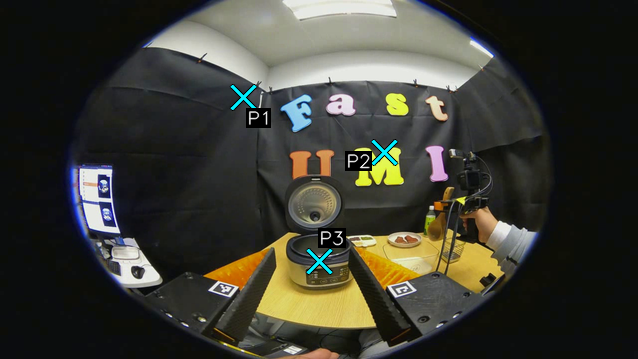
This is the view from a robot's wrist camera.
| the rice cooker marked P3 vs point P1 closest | the rice cooker marked P3 |
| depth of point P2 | 1.037 m |
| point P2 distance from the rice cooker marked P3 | 0.936 m |
